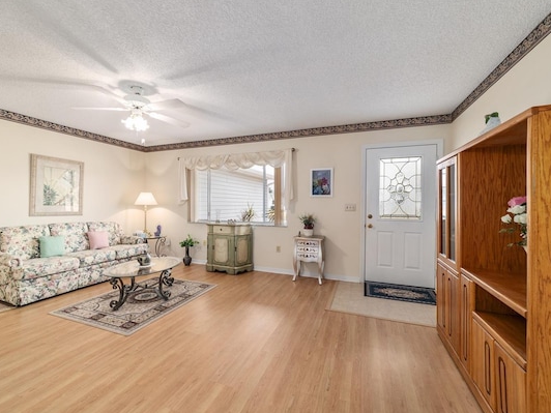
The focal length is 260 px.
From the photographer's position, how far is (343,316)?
300cm

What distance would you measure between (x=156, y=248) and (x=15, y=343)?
338 centimetres

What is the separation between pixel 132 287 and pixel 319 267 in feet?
8.79

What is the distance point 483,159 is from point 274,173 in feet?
10.5

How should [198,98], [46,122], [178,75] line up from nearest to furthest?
[178,75] < [198,98] < [46,122]

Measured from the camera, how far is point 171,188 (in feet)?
18.3

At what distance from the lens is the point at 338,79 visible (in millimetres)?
2730

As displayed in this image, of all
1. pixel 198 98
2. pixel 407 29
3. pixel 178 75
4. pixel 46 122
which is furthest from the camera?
pixel 46 122

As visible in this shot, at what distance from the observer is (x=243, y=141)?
4.94m

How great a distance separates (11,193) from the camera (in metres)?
3.56

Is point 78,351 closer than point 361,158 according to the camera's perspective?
Yes

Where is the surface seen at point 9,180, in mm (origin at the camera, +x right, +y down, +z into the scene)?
(-3812, -373, 3531)

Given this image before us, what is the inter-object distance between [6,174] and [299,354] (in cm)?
454

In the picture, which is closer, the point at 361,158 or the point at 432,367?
the point at 432,367

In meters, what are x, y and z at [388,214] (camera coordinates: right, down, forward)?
(1.73, 0.13, 4.21)

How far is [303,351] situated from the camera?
227 centimetres

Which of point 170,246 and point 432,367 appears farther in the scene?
point 170,246

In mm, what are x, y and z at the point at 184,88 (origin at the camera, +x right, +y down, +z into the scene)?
(-1002, -1296, 2837)

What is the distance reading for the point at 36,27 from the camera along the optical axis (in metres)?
1.79

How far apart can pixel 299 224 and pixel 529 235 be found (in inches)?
139

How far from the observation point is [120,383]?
69.4 inches

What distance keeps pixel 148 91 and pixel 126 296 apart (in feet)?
7.89

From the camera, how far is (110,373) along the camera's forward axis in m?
1.86
